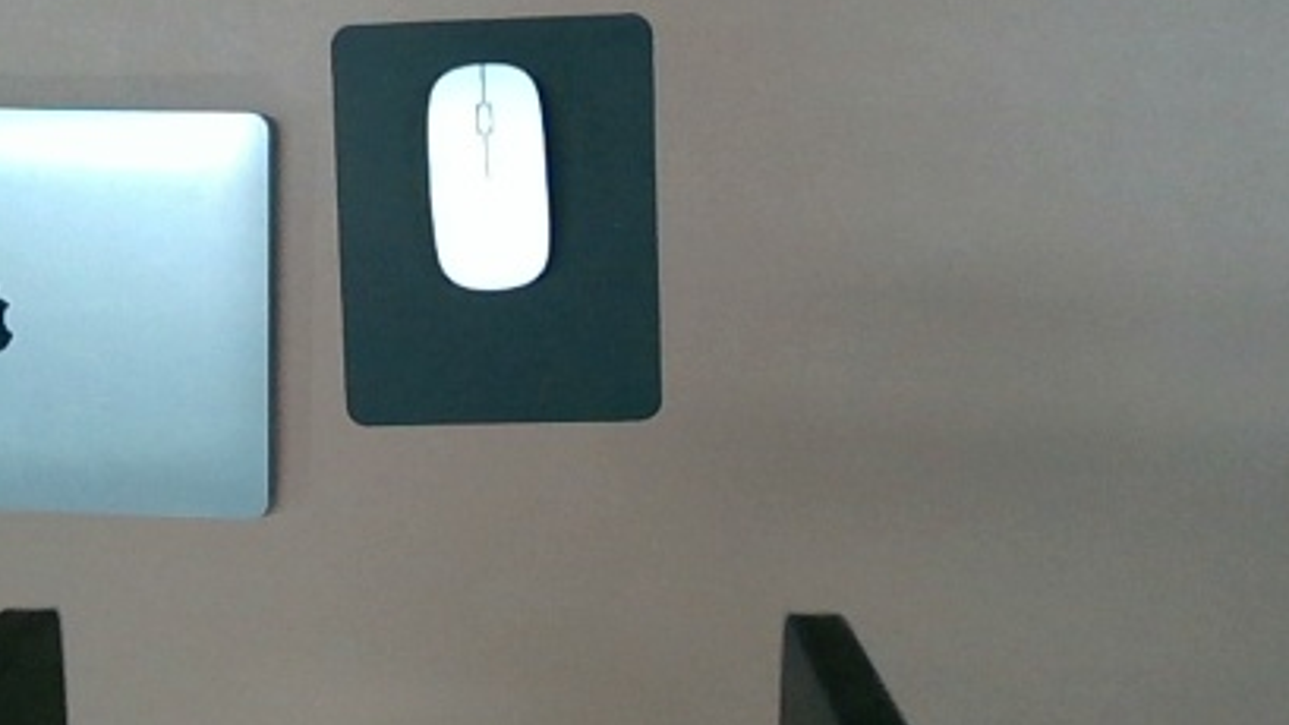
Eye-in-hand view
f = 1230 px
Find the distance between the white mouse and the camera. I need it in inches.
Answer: 24.3 in
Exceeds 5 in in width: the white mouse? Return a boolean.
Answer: false
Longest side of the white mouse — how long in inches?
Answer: 4.5 in
